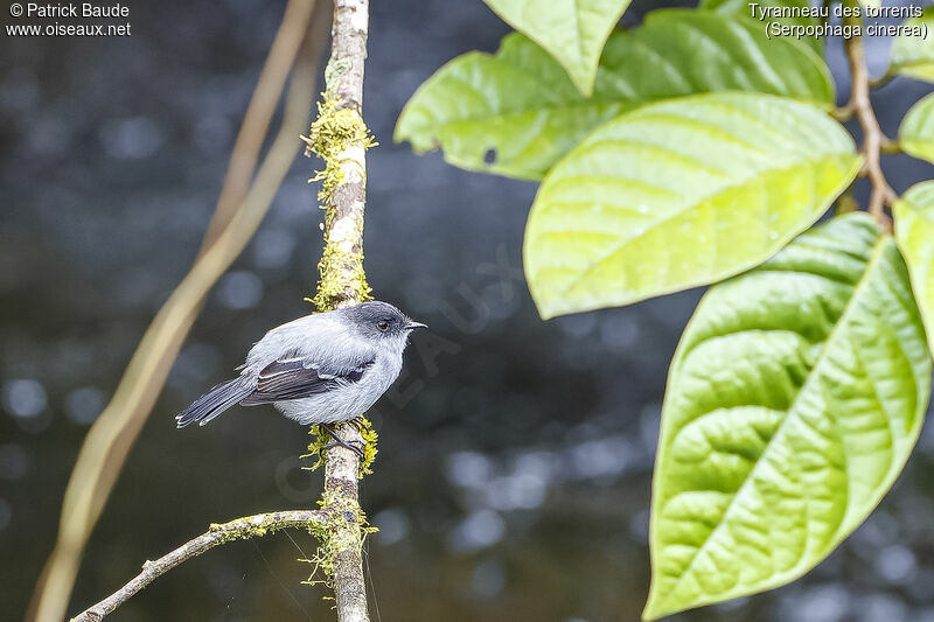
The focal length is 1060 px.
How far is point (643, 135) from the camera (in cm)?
38.7
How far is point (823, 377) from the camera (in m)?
0.369
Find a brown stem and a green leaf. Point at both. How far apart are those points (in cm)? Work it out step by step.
Brown stem: pixel (870, 133), depth ~ 38.6 cm
Green leaf: pixel (626, 81), depth ~ 41.9 cm
Difference in the image plane ~ 8.8 cm
Depth difference = 41.9 - 38.6 = 3.3 cm
Total distance = sqrt(difference in the image plane**2 + depth difference**2) = sqrt(8.8**2 + 3.3**2) = 9.4 cm
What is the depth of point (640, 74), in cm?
41.7
